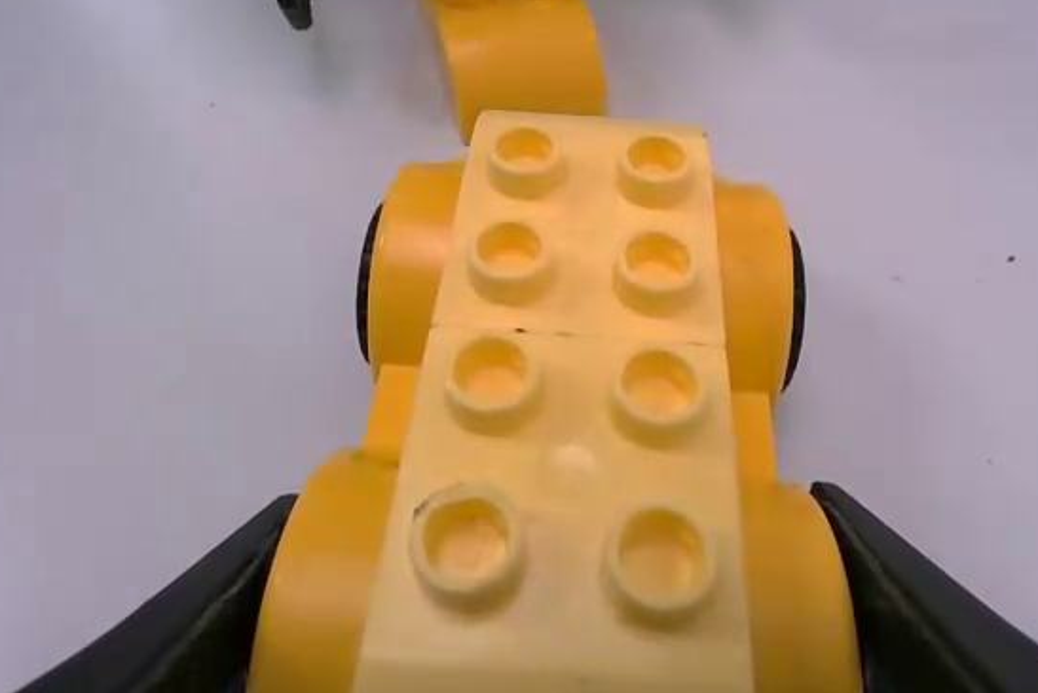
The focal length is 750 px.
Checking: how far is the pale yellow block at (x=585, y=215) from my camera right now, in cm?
About 8.7 cm.
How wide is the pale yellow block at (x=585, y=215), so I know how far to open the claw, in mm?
About 30 mm.
